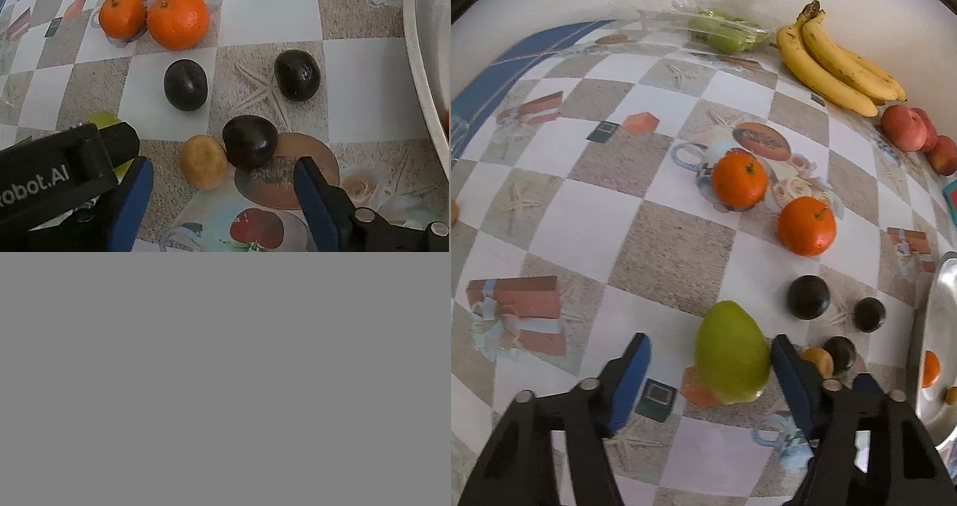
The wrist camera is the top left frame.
open gripper how much for the small yellow-brown fruit at (x=205, y=160)? Roughly 2.4 cm.
How far is the small yellow-brown fruit at (x=205, y=160) from where the picture was taken? Roughly 12.7 cm.
What's the camera's distance to the metal bowl at (x=447, y=34)? Roughly 12.6 cm.
